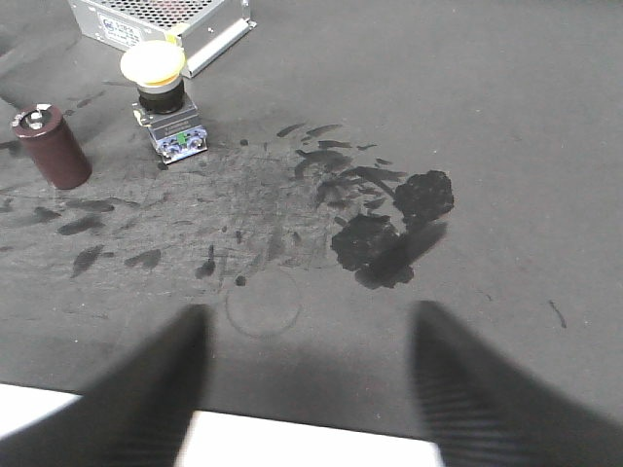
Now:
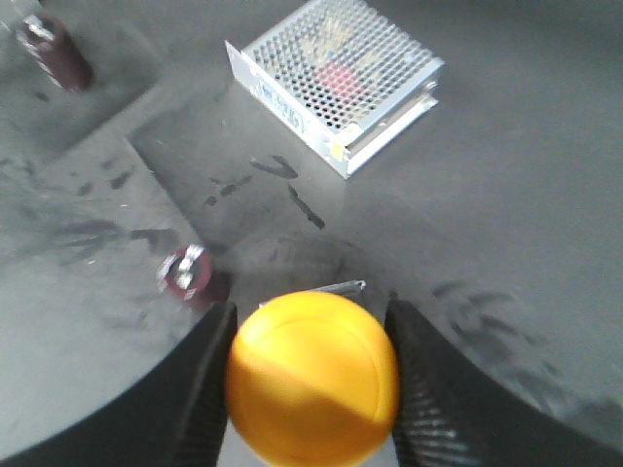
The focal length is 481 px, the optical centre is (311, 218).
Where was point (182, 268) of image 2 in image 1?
[33, 118]
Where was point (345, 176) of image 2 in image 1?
[189, 76]
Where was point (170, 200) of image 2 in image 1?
hidden
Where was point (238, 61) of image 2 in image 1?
[79, 6]
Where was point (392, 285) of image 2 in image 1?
[242, 136]
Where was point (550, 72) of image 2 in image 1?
out of view
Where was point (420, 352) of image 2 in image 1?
on the gripper
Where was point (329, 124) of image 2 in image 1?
[161, 25]
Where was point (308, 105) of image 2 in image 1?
[141, 17]
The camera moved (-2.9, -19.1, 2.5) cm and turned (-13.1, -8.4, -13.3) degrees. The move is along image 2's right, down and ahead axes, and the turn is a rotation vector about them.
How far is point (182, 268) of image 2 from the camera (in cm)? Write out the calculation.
In image 1: (33, 118)
Lens distortion: small
Corrected for the turn = (33, 118) rotated by (13.1, 8.4, 13.3) degrees = (143, -49)
Disparity in y = -49 - 268 = -317 px
Pixels from centre = -49 - 218 = -267 px
Depth = (focal length * move down - pixels from centre * move ahead) / disparity = (481 * (-19.1) - (-267) * 2.5) / (-317) = (-9187.1 - (-667.5)) / (-317) = -8519.6 / (-317) = 26.9 cm
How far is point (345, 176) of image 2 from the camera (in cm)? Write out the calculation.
In image 1: (189, 76)
Lens distortion: small
Corrected for the turn = (189, 76) rotated by (13.1, 8.4, 13.3) degrees = (305, -68)
Disparity in y = -68 - 176 = -244 px
Pixels from centre = -68 - 218 = -286 px
Depth = (focal length * move down - pixels from centre * move ahead) / disparity = (481 * (-19.1) - (-286) * 2.5) / (-244) = (-9187.1 - (-715)) / (-244) = -8472.1 / (-244) = 34.7 cm
